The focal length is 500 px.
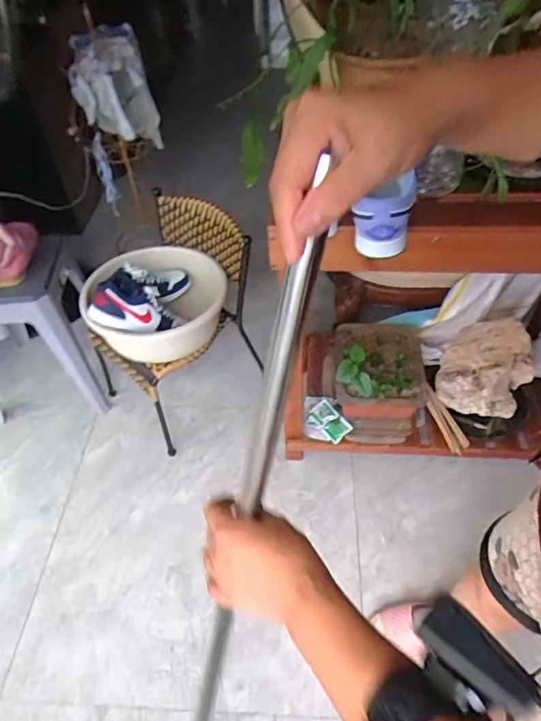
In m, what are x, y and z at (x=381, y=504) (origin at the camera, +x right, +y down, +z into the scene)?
(0.303, 0.391, 1.367)

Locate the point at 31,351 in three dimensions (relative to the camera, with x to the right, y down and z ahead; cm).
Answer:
(-87.0, -3.1, 182.8)

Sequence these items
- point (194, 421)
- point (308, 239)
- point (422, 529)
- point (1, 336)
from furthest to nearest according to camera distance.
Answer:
point (1, 336) > point (194, 421) > point (422, 529) > point (308, 239)

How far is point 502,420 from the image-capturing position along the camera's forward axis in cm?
137.1

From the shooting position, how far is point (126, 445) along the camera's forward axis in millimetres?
1495

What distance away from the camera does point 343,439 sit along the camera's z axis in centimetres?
135.4

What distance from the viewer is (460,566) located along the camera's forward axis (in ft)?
4.07

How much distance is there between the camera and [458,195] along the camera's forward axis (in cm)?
87.4

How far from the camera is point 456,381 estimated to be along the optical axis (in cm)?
133.4

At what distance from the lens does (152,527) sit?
1345 millimetres

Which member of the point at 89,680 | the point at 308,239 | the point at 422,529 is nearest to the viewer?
the point at 308,239

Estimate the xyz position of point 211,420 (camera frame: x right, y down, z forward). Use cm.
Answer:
(-18.4, 18.8, 157.0)

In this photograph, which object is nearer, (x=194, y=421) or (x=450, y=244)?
(x=450, y=244)

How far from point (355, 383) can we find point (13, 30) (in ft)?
3.94

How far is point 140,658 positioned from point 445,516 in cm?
82.2

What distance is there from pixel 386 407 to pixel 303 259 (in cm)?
101.8

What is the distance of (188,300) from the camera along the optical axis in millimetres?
1383

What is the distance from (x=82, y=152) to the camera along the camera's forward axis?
66.11 inches

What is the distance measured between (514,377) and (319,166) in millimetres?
1168

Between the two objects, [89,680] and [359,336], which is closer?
[89,680]

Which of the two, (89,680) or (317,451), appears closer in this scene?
(89,680)

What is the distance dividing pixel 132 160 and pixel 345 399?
1.38m

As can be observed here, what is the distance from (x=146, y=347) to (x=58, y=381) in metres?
0.65
